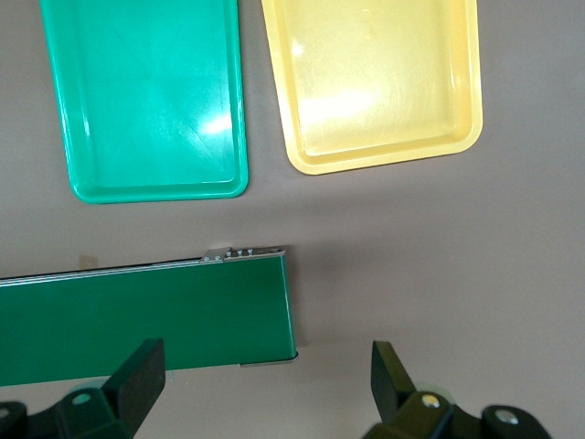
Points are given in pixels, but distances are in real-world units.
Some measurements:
Query: Kindly provide the distance between pixel column 419, row 80 and pixel column 267, row 191. A rough figure will do.
Result: Somewhere around 262 millimeters.
Query: What is the depth value of pixel column 109, row 178? A rough figure will do.
Result: Estimated at 518 millimeters.
Query: Where along the depth axis is pixel column 252, row 119, counting from the camera? A rough figure will do.
Result: Estimated at 500 millimeters.
Query: Depth reading at pixel column 419, row 80? A rough figure will do.
Result: Depth: 486 millimeters.
